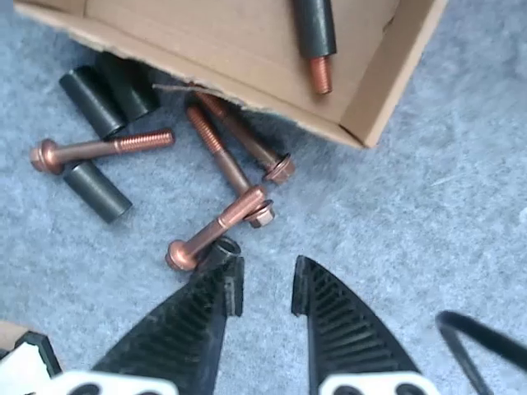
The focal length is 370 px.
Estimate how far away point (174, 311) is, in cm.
9.7
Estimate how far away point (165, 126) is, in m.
0.204
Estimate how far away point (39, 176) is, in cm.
21.3
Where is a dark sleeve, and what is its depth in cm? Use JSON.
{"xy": [314, 32], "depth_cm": 17.5}
